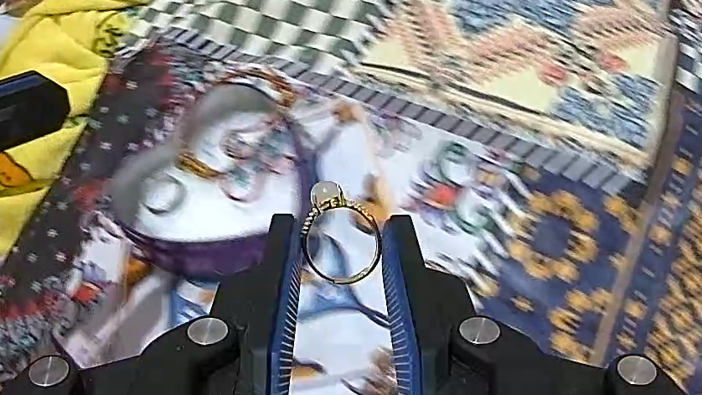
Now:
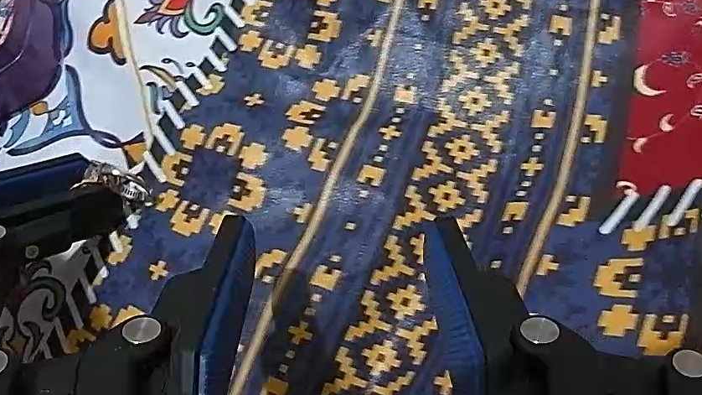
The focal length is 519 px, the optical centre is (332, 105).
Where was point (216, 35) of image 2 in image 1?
[486, 239]
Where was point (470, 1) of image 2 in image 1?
[687, 238]
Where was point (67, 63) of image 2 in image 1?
[327, 233]
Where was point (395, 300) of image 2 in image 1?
out of view
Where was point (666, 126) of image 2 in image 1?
out of view
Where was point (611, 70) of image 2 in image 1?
out of view
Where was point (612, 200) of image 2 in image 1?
out of view
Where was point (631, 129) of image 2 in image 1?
out of view
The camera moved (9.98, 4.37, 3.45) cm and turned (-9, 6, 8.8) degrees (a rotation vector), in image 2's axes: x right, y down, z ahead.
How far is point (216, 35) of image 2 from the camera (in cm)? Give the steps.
In image 1: (486, 239)
Lens distortion: too large to triangulate
Depth ≈ 20.7 cm
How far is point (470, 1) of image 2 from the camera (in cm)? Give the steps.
In image 1: (687, 238)
Lens distortion: too large to triangulate
Depth ≈ 18.0 cm
